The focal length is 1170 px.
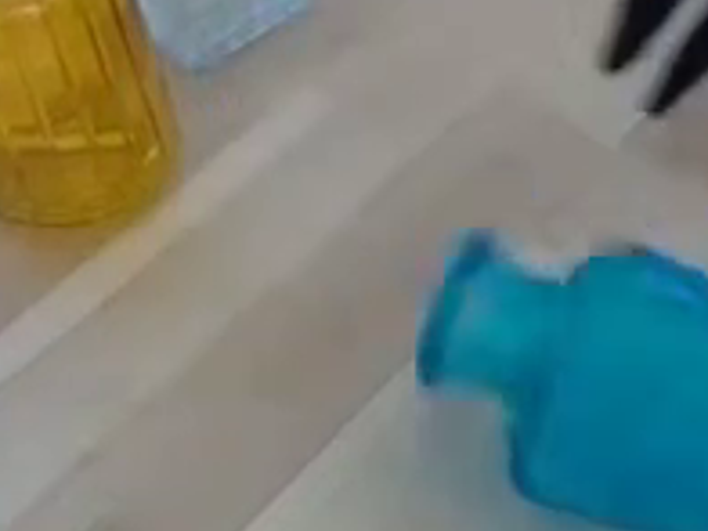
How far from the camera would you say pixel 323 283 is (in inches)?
15.10

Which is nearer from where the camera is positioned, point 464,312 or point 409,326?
point 464,312

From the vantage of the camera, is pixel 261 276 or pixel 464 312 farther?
pixel 261 276

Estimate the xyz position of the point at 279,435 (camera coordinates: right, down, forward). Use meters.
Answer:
(-0.021, 0.051, 0.357)

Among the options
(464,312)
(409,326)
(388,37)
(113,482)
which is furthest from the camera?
(388,37)

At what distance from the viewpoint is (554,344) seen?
0.938ft

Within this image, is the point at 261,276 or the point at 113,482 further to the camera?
the point at 261,276

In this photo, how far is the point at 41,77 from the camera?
34.0cm

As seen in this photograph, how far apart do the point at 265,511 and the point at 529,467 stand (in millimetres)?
89

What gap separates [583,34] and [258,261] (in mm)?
153

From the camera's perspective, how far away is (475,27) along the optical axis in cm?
44.1

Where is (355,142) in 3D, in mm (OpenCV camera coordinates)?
(2, -41, 412)

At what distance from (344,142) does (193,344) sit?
89 millimetres

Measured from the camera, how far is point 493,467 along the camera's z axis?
1.155ft

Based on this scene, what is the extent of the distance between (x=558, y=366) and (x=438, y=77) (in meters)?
0.171

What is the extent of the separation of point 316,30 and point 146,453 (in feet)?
0.546

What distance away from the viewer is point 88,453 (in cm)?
35.2

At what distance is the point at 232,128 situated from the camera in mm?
413

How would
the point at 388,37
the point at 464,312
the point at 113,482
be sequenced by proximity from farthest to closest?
the point at 388,37 > the point at 113,482 > the point at 464,312

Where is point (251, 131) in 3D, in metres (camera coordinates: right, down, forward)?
(-0.032, -0.043, 0.412)

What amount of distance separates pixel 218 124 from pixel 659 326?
7.45 inches

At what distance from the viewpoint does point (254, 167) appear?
1.327 ft

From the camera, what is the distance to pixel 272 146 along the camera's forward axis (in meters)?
0.410
